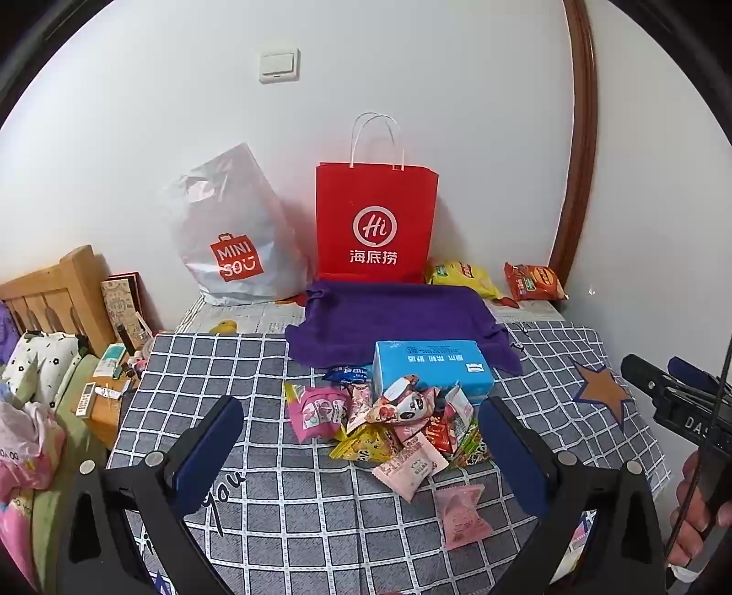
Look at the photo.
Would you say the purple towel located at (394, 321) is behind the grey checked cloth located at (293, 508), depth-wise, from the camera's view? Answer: yep
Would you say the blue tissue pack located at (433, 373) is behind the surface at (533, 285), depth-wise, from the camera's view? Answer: nope
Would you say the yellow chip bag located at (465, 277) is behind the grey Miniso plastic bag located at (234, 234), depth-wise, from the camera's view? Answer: yep
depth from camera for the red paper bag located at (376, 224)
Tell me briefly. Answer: About 524 mm.
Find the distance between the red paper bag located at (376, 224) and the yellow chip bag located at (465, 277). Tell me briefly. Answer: Roughly 248 mm in a straight line.
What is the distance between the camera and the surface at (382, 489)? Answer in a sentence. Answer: Its depth is about 263 mm.
